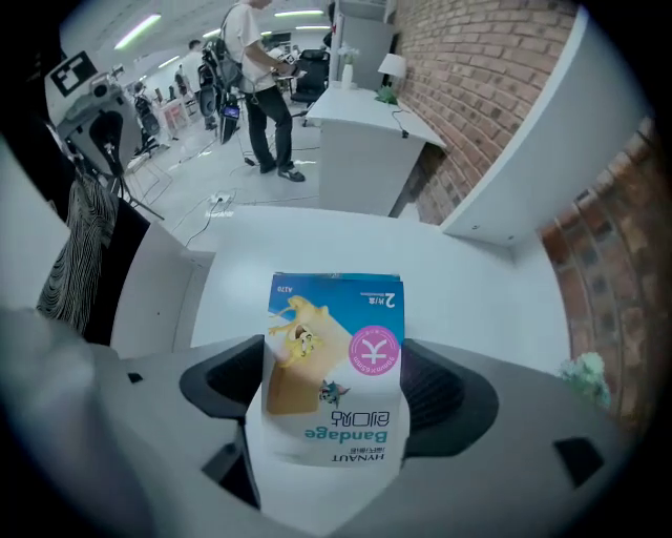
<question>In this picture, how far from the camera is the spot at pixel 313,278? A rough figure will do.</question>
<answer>10 cm</answer>
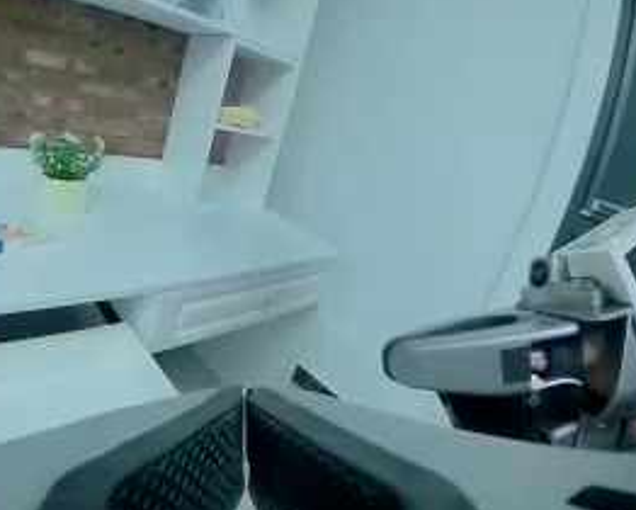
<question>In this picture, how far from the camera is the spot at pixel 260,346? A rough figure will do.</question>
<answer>131 cm</answer>
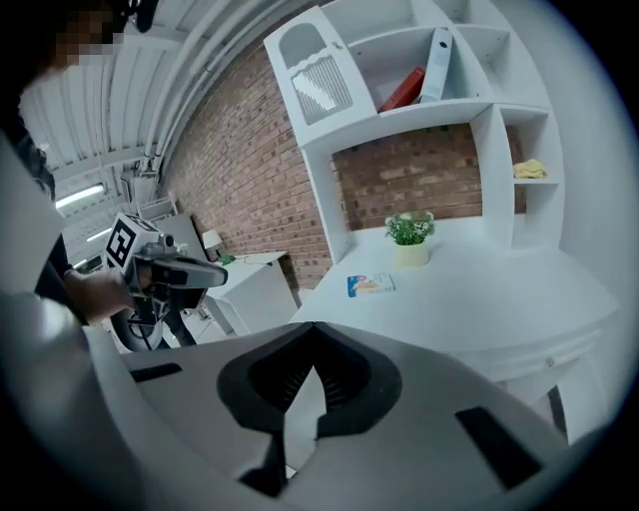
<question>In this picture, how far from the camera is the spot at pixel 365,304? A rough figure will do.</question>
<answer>39 cm</answer>
